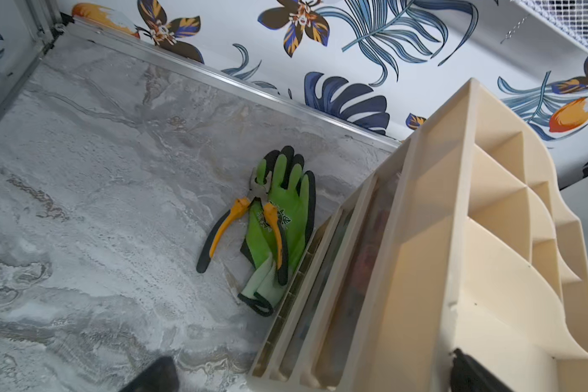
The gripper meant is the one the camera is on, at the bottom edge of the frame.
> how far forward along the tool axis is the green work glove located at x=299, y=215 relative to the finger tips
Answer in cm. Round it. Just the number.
31
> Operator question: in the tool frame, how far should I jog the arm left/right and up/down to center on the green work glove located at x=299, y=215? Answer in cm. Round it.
left by 2, then down by 10
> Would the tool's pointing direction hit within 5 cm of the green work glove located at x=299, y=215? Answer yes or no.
No
